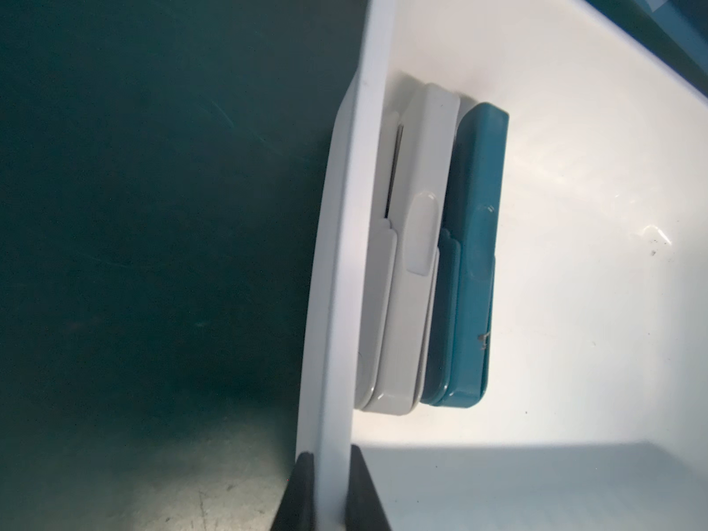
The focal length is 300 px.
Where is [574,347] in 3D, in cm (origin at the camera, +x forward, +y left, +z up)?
(21.2, -14.6, -5.2)

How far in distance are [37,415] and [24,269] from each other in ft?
0.170

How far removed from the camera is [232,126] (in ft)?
0.452

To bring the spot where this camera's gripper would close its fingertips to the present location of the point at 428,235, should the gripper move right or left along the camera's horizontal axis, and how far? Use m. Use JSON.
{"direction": "right", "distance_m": 0.039}

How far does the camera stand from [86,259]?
0.110 meters

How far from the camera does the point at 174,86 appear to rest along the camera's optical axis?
0.420 feet

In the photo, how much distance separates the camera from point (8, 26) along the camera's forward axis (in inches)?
4.10

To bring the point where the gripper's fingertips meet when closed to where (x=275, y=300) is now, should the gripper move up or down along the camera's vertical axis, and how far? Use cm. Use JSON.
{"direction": "up", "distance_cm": 3.6}

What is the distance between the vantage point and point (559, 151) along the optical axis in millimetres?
188

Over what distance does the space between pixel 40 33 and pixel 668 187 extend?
35.7 centimetres

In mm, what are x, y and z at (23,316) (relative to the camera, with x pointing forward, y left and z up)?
(100, 124, -18)

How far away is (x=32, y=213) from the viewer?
0.103 meters

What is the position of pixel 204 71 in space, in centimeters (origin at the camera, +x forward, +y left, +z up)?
(13.4, 7.0, 8.5)

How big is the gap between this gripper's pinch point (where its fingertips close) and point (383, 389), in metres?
0.035

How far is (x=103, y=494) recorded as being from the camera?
106mm

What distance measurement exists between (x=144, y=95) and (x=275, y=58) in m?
0.065

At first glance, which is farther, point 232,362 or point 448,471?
point 448,471

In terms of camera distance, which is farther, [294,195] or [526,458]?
[526,458]

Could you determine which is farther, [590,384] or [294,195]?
[590,384]

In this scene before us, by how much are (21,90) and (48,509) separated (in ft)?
0.490

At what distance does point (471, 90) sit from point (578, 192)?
0.122 metres

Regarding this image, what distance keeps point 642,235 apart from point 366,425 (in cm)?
25.7

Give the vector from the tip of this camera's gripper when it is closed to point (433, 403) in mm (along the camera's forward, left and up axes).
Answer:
(46, -45, -7)

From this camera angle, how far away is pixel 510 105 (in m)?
0.159

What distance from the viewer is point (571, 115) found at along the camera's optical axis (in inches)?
6.51

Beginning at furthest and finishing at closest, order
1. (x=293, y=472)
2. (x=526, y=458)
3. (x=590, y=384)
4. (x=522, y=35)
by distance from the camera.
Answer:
(x=590, y=384) > (x=526, y=458) > (x=522, y=35) > (x=293, y=472)

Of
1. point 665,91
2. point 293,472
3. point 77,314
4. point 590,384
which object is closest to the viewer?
point 293,472
